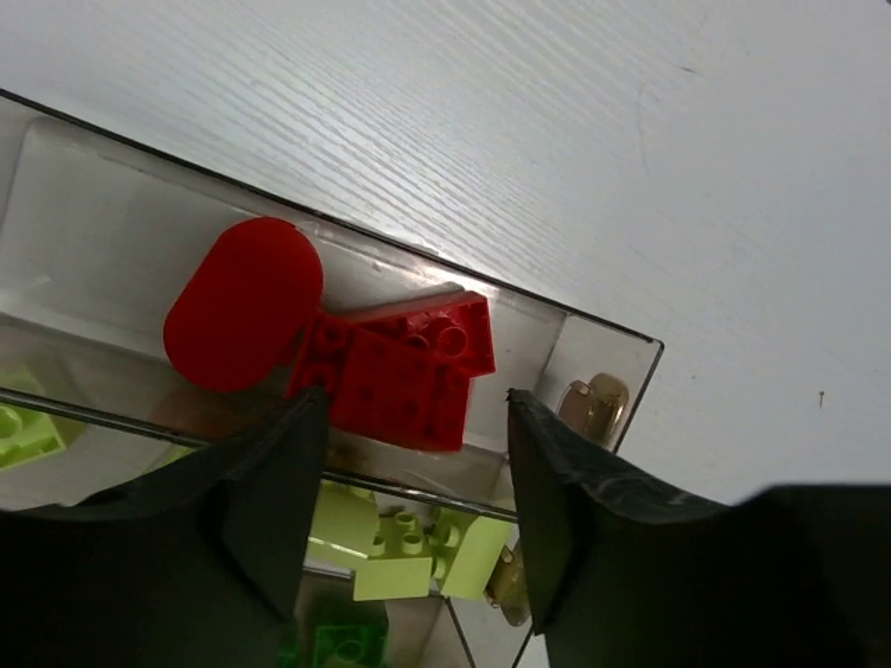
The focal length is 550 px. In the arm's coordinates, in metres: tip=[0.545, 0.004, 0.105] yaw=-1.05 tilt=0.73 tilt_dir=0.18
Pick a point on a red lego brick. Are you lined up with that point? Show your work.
Red lego brick: at (394, 393)
Where the gripper would land, going straight down: (387, 365)
Gap right in the image ~ 0.002 m
Gap up in the image ~ -0.009 m
Image right, in the arm's axes = (cos(yaw), sin(yaw)) = (cos(-1.05), sin(-1.05)) = (0.498, -0.867)
Image up, in the arm's axes = (-sin(yaw), cos(yaw)) = (0.867, 0.498)
Move = gap right * image right + gap up * image up = 0.002 * (0.498, -0.867) + (-0.009) * (0.867, 0.498) = (-0.007, -0.006) m
Goal = tip + move = (0.545, 0.004) + (-0.007, -0.006) = (0.538, -0.002) m
Length of the move = sqrt((-0.007)**2 + (-0.006)**2) = 0.009 m
Lined up (within 0.02 m)? 0.009 < 0.02, so yes
